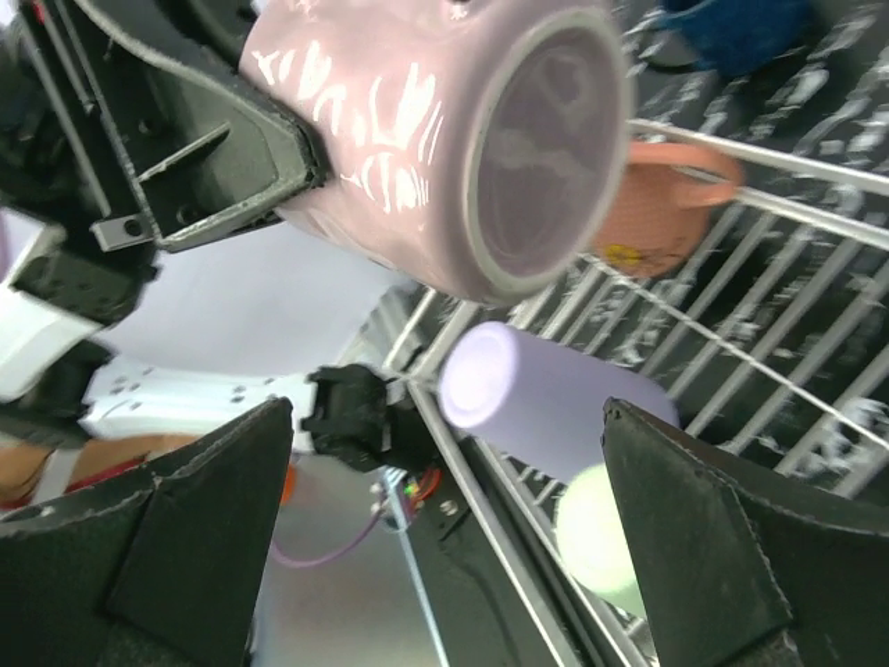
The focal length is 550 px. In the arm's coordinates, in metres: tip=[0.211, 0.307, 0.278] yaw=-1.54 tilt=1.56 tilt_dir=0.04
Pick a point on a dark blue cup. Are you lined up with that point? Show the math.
Dark blue cup: at (736, 35)
Where the gripper would land if it went straight down: (824, 578)
Gap right in the image ~ 0.112 m, ignoring height (the point only appears left of the landing spot because of the viewpoint)
Gap up in the image ~ 0.355 m
Image right, in the arm's axes = (cos(yaw), sin(yaw)) = (cos(-1.54), sin(-1.54)) = (0.031, -1.000)
Image up, in the arm's axes = (-sin(yaw), cos(yaw)) = (1.000, 0.031)
Move = gap right * image right + gap up * image up = 0.112 * (0.031, -1.000) + 0.355 * (1.000, 0.031) = (0.358, -0.101) m
New position = tip + move = (0.211, 0.307) + (0.358, -0.101) = (0.569, 0.206) m
Length of the move = sqrt(0.358**2 + (-0.101)**2) = 0.372 m
Lined up (within 0.02 m)? 0.372 >= 0.02, so no
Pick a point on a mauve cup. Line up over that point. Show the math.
Mauve cup: at (517, 389)
Where the gripper would land if it went straight down: (824, 578)
Gap right in the image ~ -0.050 m
Gap up in the image ~ 0.071 m
Image right, in the arm's axes = (cos(yaw), sin(yaw)) = (cos(-1.54), sin(-1.54)) = (0.031, -1.000)
Image up, in the arm's axes = (-sin(yaw), cos(yaw)) = (1.000, 0.031)
Move = gap right * image right + gap up * image up = -0.050 * (0.031, -1.000) + 0.071 * (1.000, 0.031) = (0.069, 0.052) m
New position = tip + move = (0.211, 0.307) + (0.069, 0.052) = (0.280, 0.359) m
Length of the move = sqrt(0.069**2 + 0.052**2) = 0.086 m
Lined up already (within 0.02 m)? 0.086 >= 0.02, so no
